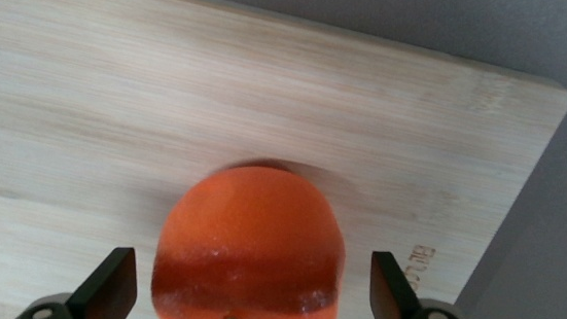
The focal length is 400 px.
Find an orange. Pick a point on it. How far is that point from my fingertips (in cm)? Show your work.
Where the fingertips would meet: at (253, 272), depth ≈ 16.4 cm
Orange: at (249, 260), depth ≈ 12.8 cm
Forward = object depth − fingertip depth = 12.8 − 16.4 = -3.6 cm
Right of the fingertips ≈ 0.1 cm
Down from the fingertips ≈ -1.8 cm
Straight-line distance = √(forward² + right² + down²) = √((-3.6)² + 0.1² + (-1.8)²) = 4.0 cm
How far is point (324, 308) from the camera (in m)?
0.134
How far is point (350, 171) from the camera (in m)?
0.170
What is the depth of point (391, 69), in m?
0.150
